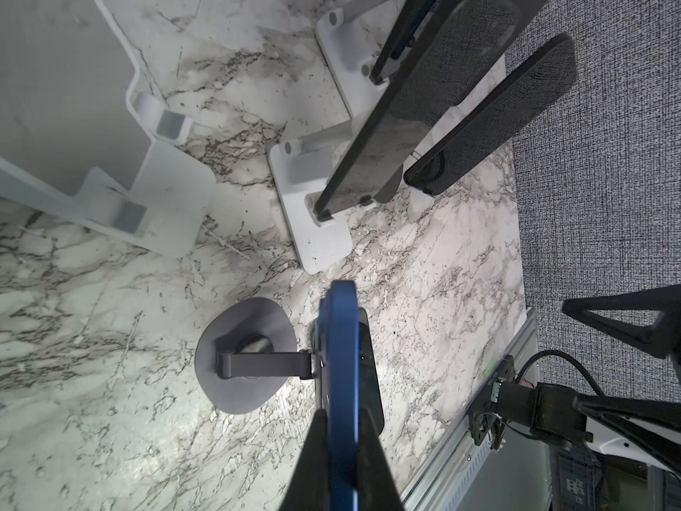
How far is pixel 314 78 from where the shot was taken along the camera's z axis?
0.281 meters

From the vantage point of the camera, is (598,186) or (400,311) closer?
(400,311)

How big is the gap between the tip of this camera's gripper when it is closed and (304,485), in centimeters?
4.0

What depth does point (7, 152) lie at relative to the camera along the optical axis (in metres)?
0.085

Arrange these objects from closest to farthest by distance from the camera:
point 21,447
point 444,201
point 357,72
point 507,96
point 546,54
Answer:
point 21,447 → point 546,54 → point 507,96 → point 357,72 → point 444,201

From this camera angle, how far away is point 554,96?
0.255 m

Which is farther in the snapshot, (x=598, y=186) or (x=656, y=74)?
(x=598, y=186)

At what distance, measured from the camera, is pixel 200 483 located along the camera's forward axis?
20.5 cm

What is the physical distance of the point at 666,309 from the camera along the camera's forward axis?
216 mm

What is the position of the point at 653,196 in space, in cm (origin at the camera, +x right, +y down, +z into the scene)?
(60.5, -10.8, 56.0)

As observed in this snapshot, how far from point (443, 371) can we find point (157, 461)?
37.5 centimetres

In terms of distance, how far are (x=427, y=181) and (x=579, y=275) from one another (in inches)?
23.93

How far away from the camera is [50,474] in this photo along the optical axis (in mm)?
154

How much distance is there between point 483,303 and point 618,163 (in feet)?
1.284

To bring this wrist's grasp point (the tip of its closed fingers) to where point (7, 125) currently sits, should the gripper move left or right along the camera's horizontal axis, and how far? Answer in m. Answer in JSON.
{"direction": "left", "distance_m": 0.096}

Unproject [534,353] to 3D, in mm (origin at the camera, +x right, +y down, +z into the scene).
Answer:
(494, 233, 729)

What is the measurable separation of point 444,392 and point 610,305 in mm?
266

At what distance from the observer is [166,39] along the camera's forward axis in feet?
0.642

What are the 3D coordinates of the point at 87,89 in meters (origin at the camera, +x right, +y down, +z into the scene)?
(-0.094, -0.057, 0.106)

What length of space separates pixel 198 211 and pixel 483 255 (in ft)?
1.625

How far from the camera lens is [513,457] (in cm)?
62.7

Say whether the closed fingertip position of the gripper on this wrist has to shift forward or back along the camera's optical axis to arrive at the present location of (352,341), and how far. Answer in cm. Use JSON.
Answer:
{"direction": "back", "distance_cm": 1.7}

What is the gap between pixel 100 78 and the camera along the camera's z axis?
0.360ft

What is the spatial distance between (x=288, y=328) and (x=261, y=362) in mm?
54

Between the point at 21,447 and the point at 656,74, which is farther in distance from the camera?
the point at 656,74

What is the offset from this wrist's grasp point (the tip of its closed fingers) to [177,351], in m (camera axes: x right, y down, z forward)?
(-0.112, 0.010, 0.104)

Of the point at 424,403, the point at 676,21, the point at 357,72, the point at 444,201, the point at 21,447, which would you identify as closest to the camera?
the point at 21,447
